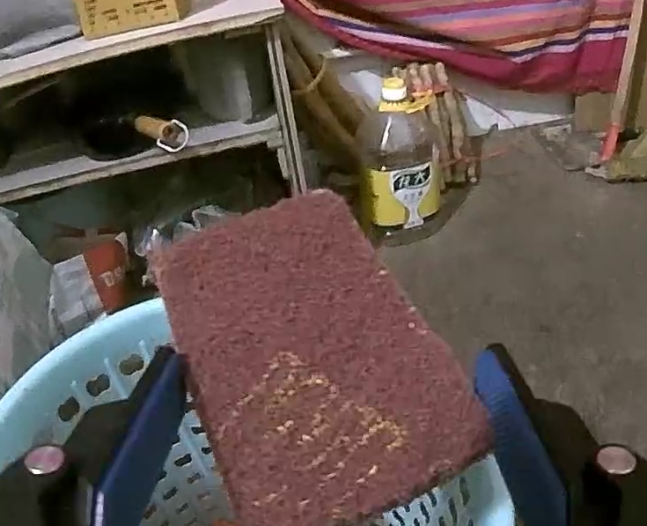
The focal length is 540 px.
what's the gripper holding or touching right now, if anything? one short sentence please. it's holding a reddish-brown rectangular scouring pad.
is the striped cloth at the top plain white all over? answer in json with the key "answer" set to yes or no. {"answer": "no"}
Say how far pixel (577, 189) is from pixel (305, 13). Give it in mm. approximately 747 mm
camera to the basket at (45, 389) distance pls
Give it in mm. approximately 256 mm
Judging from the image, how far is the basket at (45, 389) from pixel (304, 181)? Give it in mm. approximately 610 mm
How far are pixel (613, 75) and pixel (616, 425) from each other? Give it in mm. approximately 967 mm
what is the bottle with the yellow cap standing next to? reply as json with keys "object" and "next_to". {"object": "bottle with the yellow cap", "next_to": "bundle of sticks"}
